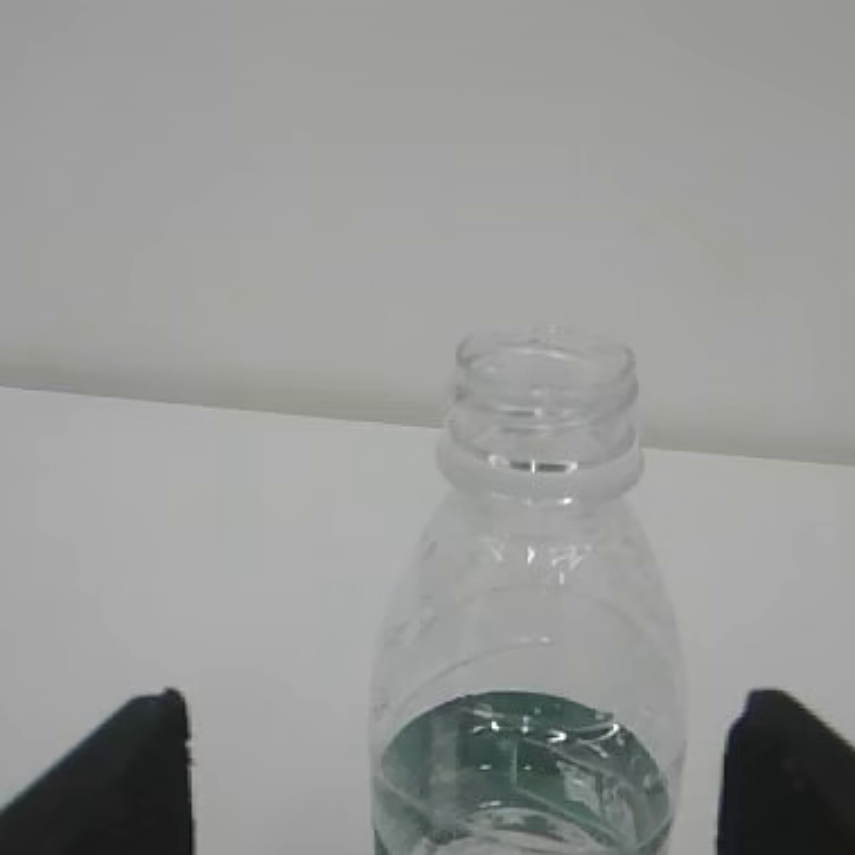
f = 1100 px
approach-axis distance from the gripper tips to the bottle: 2.0 inches
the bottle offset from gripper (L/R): 0.5 inches to the right
